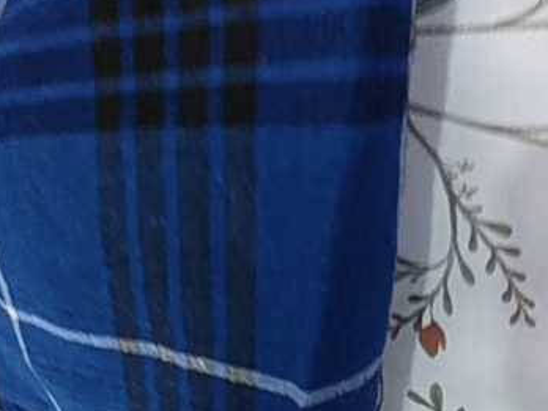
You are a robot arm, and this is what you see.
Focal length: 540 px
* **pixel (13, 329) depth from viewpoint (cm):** 13
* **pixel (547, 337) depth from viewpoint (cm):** 10
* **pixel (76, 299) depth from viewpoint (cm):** 11
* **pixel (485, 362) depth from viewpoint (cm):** 11
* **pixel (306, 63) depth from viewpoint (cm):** 9
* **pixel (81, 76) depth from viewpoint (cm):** 10
